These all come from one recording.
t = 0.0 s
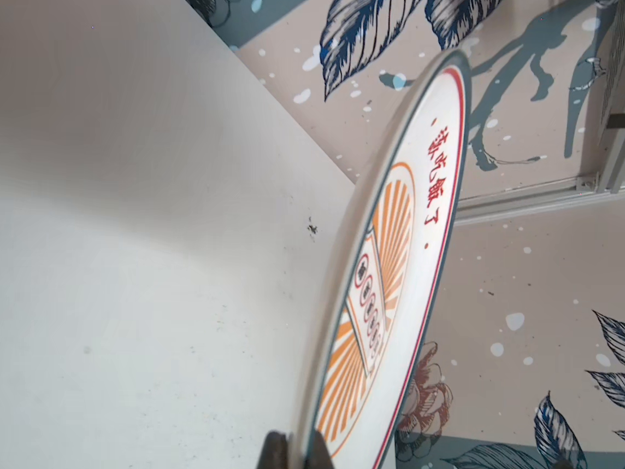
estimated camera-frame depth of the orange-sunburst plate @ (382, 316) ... 17 centimeters
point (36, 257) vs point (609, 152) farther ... point (609, 152)
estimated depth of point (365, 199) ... 9 centimeters
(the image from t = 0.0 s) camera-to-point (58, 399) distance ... 21 centimeters
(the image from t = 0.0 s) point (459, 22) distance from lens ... 43 centimeters
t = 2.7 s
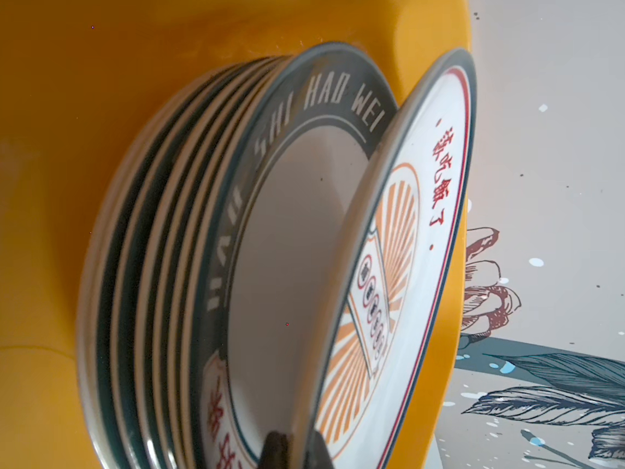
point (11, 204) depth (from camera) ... 9 centimeters
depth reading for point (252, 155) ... 9 centimeters
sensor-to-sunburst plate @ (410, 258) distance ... 17 centimeters
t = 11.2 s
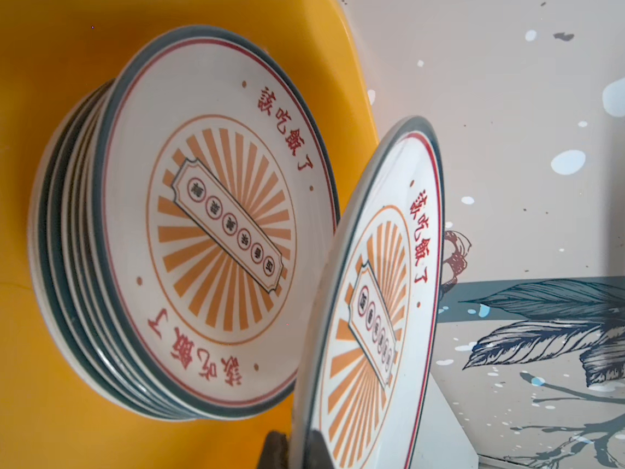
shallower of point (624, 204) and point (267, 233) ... point (267, 233)
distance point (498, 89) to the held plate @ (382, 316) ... 20 centimeters
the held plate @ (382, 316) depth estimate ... 18 centimeters
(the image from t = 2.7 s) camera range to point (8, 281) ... 9 centimeters
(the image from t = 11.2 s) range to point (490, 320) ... 50 centimeters
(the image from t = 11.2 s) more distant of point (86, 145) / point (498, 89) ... point (498, 89)
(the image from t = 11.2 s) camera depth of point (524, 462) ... 84 centimeters
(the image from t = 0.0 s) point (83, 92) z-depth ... 25 centimeters
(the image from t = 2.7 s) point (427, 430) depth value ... 24 centimeters
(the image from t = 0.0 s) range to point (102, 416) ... 23 centimeters
